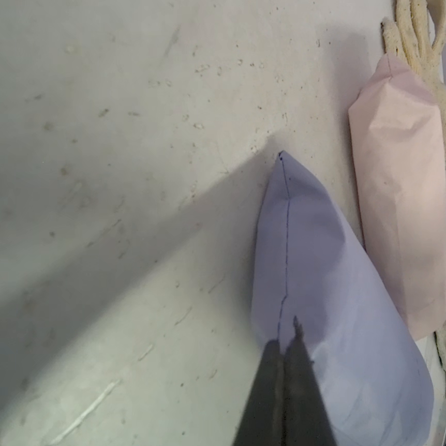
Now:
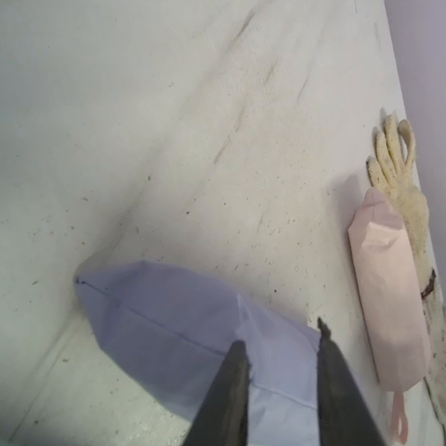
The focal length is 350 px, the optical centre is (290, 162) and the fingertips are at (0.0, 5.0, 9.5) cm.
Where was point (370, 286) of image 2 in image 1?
[377, 196]
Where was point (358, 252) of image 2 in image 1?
[362, 141]
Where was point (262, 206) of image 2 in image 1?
[178, 9]
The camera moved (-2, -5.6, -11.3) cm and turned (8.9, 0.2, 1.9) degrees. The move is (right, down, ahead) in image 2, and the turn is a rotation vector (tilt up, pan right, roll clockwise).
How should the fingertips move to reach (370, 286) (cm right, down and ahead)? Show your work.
Match in image 1: (377, 196)
Lens distortion: small, but non-square pixels can throw off triangulation
Depth by eye ≈ 31.2 cm
Right of the camera ≈ 7.2 cm
Down from the camera ≈ 10.4 cm
From the fingertips = (right, down, depth) − fingertips = (7.2, 10.4, 31.2) − (0.0, 5.0, 9.5) = (7.2, 5.4, 21.7) cm
Between the fingers? no
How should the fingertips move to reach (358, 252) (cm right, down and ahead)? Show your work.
Match in image 1: (362, 141)
Lens distortion: small, but non-square pixels can throw off triangulation
Depth by eye ≈ 30.6 cm
Right of the camera ≈ 6.0 cm
Down from the camera ≈ 7.4 cm
From the fingertips = (right, down, depth) − fingertips = (6.0, 7.4, 30.6) − (0.0, 5.0, 9.5) = (6.0, 2.4, 21.1) cm
Between the fingers? no
